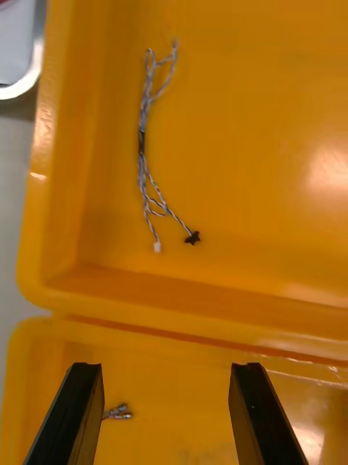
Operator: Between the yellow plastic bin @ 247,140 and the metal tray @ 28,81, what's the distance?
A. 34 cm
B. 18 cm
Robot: B. 18 cm
